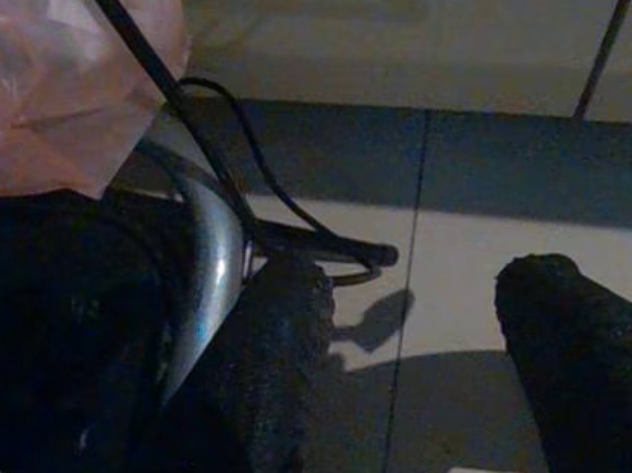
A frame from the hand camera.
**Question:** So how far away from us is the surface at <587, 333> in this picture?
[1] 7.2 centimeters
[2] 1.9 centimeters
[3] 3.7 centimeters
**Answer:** [1]

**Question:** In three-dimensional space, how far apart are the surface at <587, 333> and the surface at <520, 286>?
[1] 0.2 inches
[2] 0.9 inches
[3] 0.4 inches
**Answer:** [2]

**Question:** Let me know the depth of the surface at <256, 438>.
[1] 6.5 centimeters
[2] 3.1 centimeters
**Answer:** [1]

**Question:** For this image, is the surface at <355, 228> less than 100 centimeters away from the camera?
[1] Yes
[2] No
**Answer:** [1]

